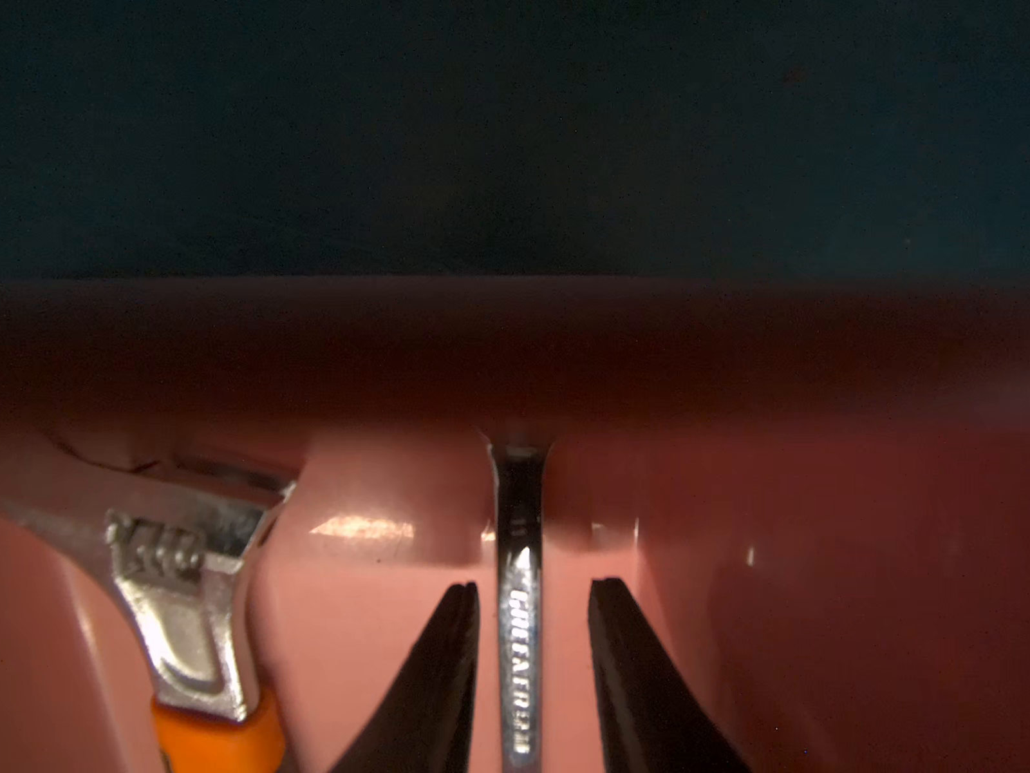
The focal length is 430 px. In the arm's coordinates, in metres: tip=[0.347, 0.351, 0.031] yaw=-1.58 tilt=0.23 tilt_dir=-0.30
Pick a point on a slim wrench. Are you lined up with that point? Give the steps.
Slim wrench: pixel (518, 634)
Spot straight below the gripper: (540, 599)
Offset right in the image ≈ -0.005 m
Offset up in the image ≈ -0.009 m
Image right, in the arm's axes = (cos(yaw), sin(yaw)) = (cos(-1.58), sin(-1.58)) = (-0.009, -1.000)
Image up, in the arm's axes = (-sin(yaw), cos(yaw)) = (1.000, -0.009)
Move = offset right · image right + offset up · image up = -0.005 · (-0.009, -1.000) + (-0.009) · (1.000, -0.009) = (-0.009, 0.005) m
Target = tip + move = (0.347, 0.351) + (-0.009, 0.005) = (0.338, 0.356) m
Distance to move = √((-0.009)² + 0.005²) = 0.010 m
Lined up (within 0.02 m)? 0.010 < 0.02, so yes
